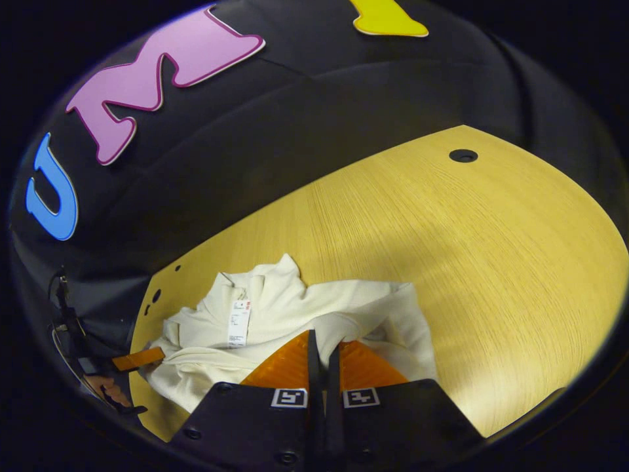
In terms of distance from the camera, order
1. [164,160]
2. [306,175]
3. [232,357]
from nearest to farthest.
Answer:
[232,357] → [164,160] → [306,175]

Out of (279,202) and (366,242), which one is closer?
(366,242)

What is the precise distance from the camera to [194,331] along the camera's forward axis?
268 mm

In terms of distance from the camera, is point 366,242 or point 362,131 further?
point 362,131

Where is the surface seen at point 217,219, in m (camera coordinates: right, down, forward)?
(-0.220, -0.042, 0.439)

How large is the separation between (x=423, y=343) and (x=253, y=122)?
1.309ft

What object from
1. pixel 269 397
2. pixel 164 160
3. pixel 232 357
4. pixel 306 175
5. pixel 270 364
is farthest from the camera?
pixel 306 175

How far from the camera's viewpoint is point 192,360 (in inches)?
7.92

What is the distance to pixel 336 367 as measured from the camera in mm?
90

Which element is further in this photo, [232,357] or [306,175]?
[306,175]

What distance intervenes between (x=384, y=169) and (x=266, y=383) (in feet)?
1.250

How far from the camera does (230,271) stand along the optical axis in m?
0.351

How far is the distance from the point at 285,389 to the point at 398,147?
470 mm

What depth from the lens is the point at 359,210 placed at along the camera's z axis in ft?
0.996

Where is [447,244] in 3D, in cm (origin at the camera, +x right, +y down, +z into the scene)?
(14.6, 1.0, 19.6)

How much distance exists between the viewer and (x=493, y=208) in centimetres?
18.9

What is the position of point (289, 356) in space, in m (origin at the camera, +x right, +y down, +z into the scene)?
(-0.015, 0.078, 0.101)

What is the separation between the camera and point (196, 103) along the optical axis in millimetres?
224

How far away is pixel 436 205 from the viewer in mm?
241

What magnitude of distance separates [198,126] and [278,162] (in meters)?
0.169

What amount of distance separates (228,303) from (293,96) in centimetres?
38.4

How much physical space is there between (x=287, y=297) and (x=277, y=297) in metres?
0.015

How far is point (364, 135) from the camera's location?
0.363 meters
